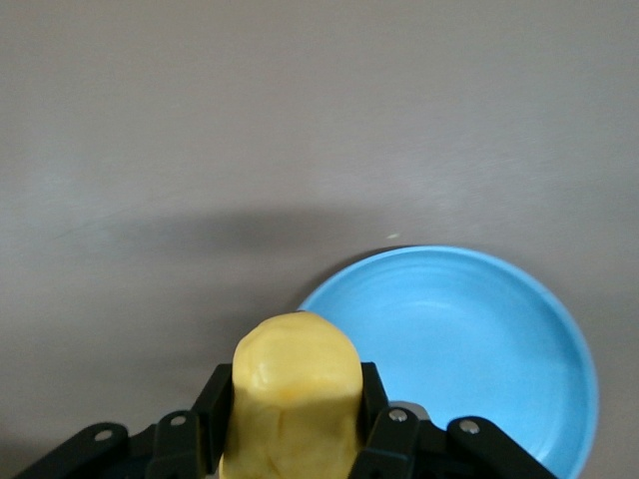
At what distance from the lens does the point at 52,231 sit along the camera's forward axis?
0.283 metres

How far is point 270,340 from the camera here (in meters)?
0.140

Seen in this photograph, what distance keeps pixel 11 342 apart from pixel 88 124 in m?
0.178

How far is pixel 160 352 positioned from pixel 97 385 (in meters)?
0.059

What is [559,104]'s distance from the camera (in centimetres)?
24.0

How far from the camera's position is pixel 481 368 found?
9.95 inches

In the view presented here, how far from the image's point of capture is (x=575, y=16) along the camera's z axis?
0.771 ft

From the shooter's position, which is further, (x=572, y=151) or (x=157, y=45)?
(x=157, y=45)

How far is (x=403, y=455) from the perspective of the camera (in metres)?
0.090

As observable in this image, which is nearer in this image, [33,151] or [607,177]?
[607,177]

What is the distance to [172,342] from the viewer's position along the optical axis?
28.1cm

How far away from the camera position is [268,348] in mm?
138

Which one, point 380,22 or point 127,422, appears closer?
point 380,22

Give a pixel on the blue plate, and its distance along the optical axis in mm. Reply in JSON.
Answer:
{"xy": [479, 340], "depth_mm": 252}

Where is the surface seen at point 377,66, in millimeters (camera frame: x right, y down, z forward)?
(36, -113, 249)

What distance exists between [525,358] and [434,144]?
5.92 inches

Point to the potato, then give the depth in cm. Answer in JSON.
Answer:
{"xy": [290, 400], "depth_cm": 12.7}

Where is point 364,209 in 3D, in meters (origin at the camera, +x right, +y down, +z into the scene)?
(0.029, -0.021, 0.258)

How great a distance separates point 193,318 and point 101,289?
7.3cm
